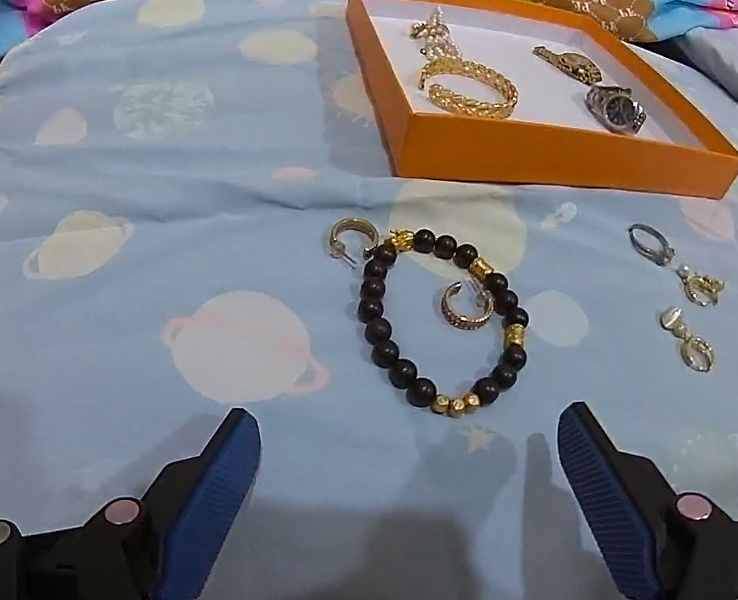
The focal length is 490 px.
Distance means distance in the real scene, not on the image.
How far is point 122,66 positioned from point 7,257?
0.483ft

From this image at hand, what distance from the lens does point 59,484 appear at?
0.110 metres

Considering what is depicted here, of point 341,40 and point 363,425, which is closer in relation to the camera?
point 363,425

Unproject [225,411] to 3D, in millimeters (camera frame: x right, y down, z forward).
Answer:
(-41, 31, 131)

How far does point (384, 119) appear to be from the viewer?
0.703 feet

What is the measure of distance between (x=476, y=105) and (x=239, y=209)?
0.133 metres

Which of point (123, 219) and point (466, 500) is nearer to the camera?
point (466, 500)

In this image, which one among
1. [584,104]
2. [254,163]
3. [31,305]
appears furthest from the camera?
[584,104]

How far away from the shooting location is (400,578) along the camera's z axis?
0.108 m

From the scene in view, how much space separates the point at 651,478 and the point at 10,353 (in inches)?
7.12

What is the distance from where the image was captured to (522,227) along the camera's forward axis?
0.618 feet

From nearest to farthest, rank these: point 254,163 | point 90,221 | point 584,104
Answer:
point 90,221, point 254,163, point 584,104

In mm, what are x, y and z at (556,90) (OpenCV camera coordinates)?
(122, -137, 283)

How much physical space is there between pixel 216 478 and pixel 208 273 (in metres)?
0.087

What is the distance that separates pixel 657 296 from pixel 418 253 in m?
0.101

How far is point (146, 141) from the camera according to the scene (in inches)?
7.76

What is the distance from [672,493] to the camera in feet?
0.241

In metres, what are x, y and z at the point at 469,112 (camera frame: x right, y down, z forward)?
(0.051, -0.096, 0.234)

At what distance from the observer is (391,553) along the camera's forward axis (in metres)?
0.112

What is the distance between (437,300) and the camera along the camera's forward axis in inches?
6.48

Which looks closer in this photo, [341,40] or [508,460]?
[508,460]

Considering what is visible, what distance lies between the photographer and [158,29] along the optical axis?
271mm

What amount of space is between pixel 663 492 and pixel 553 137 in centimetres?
15.6
